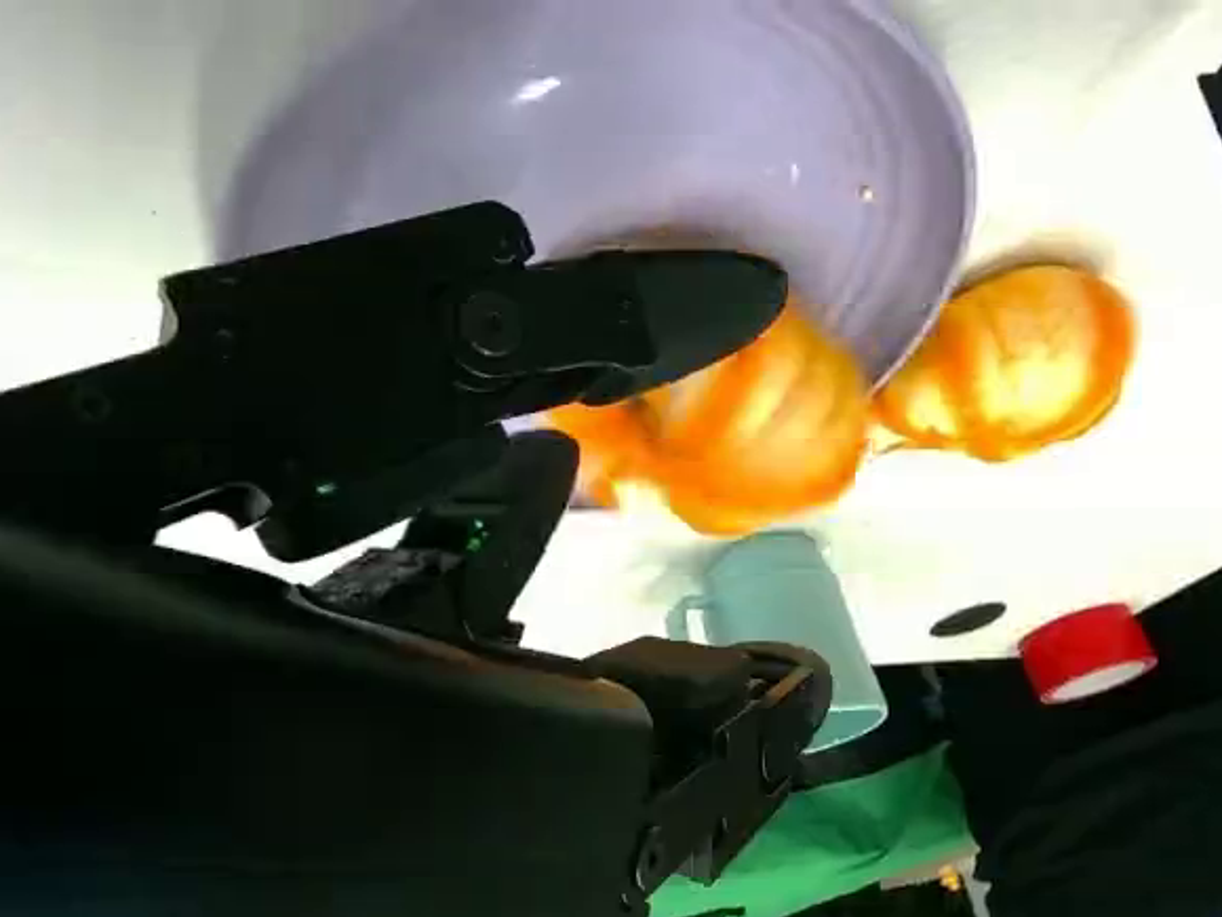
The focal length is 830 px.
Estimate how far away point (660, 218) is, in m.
0.228
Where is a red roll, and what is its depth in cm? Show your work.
Location: (1088, 650)
Endpoints: (1024, 676), (1143, 632)
Apparent size = sqrt((1143 - 1024)^2 + (676 - 632)^2) = 127 px
True size: about 9.7 cm
Distance from the camera = focal length * true size / apparent size = 830 * 9.7 / 127 = 63.4 cm
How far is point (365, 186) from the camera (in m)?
0.203
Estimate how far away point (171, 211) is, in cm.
19.9
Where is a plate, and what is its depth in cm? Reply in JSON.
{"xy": [628, 129], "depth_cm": 20.2}
